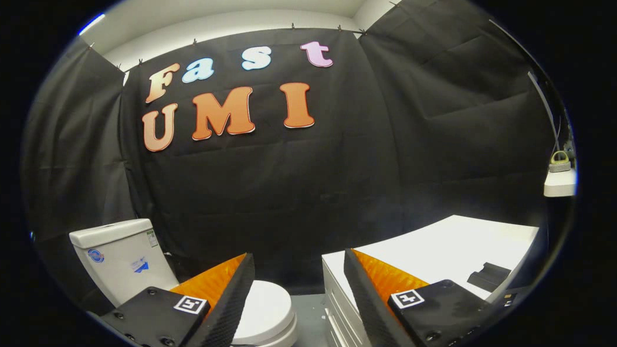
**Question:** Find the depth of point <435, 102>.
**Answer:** 32.2 inches.

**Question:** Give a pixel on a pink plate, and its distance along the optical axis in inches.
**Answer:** I can't tell, because I don't see any pink plate.

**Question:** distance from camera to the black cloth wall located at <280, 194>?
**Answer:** 44.4 inches.

